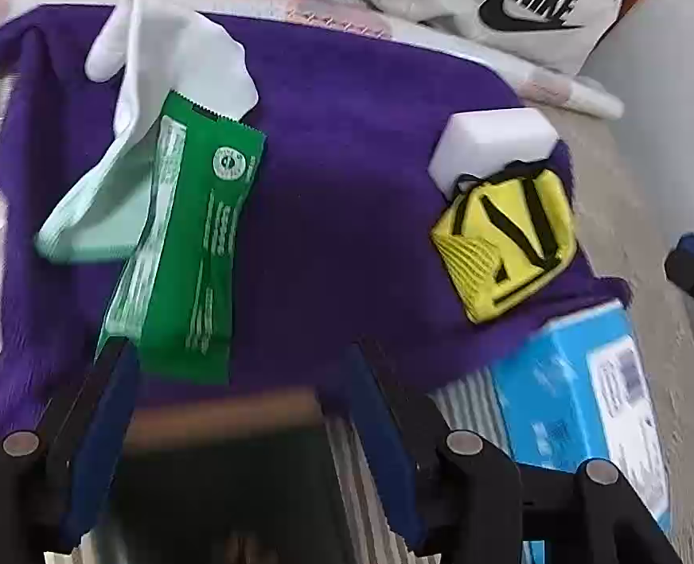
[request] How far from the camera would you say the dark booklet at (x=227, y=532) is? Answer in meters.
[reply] 0.124 m
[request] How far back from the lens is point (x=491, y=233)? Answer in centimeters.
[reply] 27.1 cm
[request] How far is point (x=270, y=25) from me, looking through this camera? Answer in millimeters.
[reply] 255 mm
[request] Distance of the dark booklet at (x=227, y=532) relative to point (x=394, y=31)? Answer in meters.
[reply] 0.318 m
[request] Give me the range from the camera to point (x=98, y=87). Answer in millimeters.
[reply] 215 mm
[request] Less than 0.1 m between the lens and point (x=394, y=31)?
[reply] no
